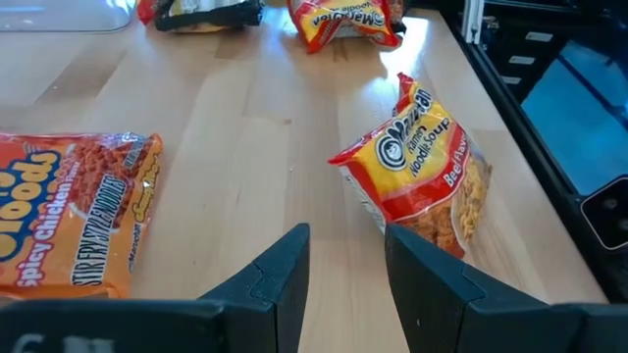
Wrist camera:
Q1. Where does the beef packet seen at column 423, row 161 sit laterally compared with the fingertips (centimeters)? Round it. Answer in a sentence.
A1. Compared with the fingertips, the beef packet seen at column 423, row 161 sits off to the side by 6 cm to the right.

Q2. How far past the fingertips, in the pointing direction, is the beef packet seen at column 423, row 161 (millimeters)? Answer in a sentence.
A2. Along the tool axis, the beef packet seen at column 423, row 161 sits beyond the tool tip by 111 mm.

